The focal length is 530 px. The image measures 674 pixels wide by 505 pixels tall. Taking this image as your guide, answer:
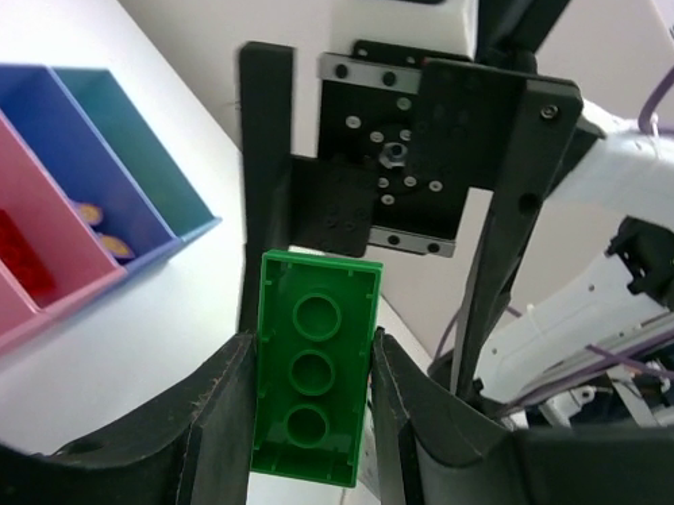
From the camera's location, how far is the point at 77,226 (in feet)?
1.150

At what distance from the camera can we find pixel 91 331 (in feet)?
1.297

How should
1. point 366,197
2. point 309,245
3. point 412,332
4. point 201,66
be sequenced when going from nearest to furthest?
point 366,197 → point 309,245 → point 201,66 → point 412,332

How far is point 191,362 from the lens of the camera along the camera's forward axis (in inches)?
18.32

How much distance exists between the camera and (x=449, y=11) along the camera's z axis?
0.209m

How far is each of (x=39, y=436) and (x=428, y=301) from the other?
0.687m

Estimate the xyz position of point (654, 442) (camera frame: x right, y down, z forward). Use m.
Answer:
(0.020, 0.012, 0.033)

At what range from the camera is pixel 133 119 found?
48.2cm

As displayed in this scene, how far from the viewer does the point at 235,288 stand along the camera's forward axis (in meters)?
0.586

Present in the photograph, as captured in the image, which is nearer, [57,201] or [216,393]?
[216,393]

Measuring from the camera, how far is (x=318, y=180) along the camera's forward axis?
24.7cm

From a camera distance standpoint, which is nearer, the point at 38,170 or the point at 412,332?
the point at 38,170

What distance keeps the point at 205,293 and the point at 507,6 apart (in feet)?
1.270

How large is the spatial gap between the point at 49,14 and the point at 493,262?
591 millimetres

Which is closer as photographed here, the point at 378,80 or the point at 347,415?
the point at 347,415

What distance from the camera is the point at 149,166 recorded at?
491 millimetres

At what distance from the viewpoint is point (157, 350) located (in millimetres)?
440

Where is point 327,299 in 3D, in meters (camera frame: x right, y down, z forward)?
(-0.002, 0.012, 0.137)

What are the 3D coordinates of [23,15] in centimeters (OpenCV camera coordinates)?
(-31.6, -23.9, 54.2)

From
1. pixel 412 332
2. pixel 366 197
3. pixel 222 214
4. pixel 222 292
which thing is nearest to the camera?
pixel 366 197

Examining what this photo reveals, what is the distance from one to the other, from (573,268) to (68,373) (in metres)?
0.731

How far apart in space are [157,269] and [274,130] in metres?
0.321

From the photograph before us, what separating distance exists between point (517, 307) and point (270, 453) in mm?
789
